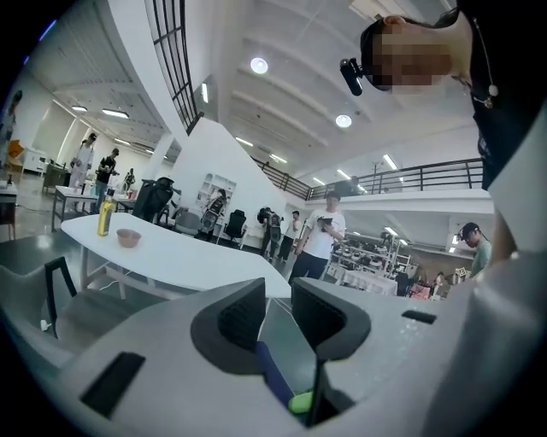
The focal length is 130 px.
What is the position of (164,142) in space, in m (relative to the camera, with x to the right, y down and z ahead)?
(-2.661, -1.764, 2.265)

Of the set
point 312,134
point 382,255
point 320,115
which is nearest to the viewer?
point 382,255

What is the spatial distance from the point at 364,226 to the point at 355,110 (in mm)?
4065

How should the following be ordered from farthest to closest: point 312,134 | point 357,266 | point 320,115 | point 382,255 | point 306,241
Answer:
1. point 312,134
2. point 320,115
3. point 357,266
4. point 382,255
5. point 306,241

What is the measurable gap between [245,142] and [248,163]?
2.054m

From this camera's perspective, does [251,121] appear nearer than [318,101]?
No

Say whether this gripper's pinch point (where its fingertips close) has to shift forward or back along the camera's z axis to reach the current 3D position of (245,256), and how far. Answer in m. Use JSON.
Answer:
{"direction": "forward", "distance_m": 0.782}

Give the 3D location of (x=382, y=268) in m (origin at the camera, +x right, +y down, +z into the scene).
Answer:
(2.619, 1.306, 2.488)

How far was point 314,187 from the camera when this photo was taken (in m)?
6.229

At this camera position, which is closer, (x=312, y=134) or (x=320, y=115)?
(x=320, y=115)

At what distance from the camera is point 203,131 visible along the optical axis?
10.377ft

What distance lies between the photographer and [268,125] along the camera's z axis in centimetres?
493.2

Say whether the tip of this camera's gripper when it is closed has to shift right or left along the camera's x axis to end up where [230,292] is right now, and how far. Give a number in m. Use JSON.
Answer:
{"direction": "left", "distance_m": 0.038}

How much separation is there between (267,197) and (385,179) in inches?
147.02

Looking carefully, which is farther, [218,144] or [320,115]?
[320,115]

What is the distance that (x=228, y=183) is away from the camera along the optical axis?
3.505m

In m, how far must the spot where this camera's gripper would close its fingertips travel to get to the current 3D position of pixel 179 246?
0.747

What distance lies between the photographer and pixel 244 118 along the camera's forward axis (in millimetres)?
4798

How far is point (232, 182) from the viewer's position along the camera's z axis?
11.630 ft

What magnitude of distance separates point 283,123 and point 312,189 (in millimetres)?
3340

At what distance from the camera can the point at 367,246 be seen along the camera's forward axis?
3.144m

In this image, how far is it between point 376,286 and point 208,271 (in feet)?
5.419

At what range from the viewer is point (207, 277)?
0.452 m

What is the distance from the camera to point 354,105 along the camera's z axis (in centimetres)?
299.1

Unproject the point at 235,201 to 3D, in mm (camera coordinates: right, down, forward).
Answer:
(-1150, -390, 3594)

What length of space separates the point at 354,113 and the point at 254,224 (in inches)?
196.83

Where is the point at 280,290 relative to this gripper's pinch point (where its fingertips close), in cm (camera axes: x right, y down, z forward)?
(1.7, 30.2, 44.4)
